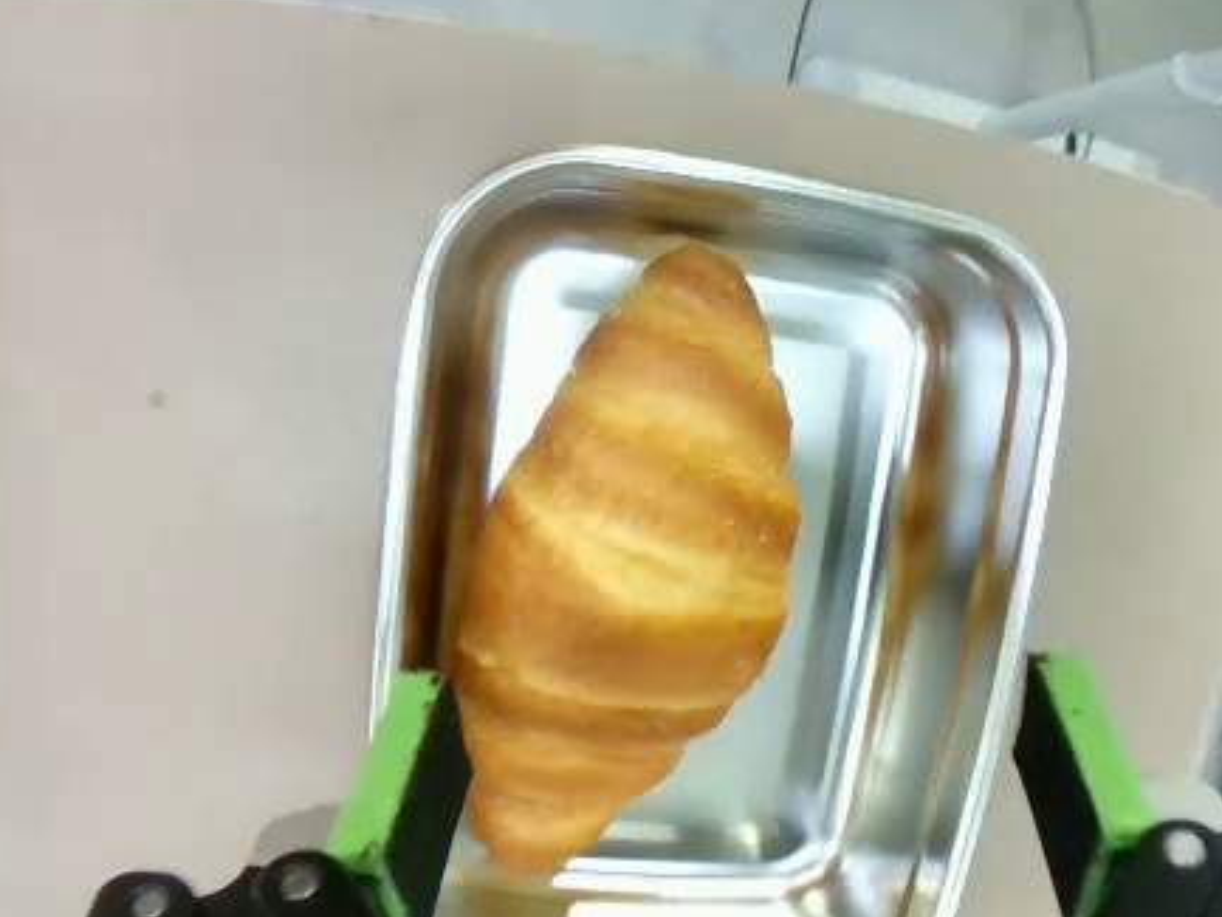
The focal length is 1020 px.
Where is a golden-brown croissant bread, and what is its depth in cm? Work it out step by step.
Location: (636, 545)
Opposite edges: (496, 494), (768, 654)
Apparent size = sqrt((768 - 496)^2 + (654 - 494)^2) = 316 px
Real size: about 6.4 cm
Distance = focal length * real size / apparent size = 1020 * 6.4 / 316 = 20.7 cm
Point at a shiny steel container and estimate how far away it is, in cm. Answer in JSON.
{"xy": [1000, 362], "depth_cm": 21.0}
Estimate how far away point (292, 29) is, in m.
0.213
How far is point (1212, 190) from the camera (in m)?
1.222
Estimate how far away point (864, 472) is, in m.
0.249
